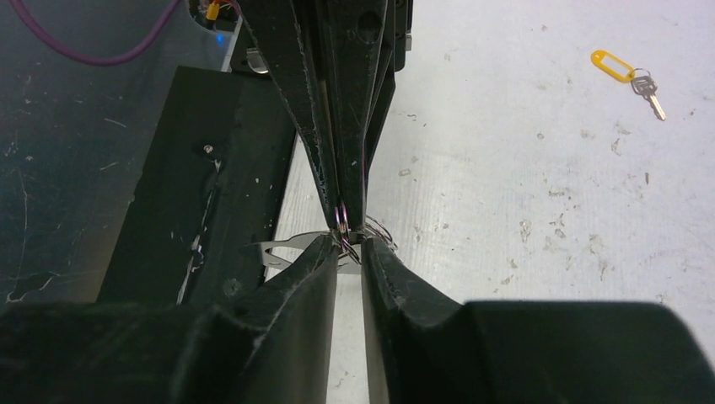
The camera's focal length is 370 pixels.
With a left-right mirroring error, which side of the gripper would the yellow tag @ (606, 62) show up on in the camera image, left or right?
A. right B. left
B.
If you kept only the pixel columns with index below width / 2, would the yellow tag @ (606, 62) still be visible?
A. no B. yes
A.
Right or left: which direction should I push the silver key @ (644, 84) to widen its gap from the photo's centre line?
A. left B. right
B.
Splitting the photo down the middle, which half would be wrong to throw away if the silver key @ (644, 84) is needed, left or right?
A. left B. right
B.
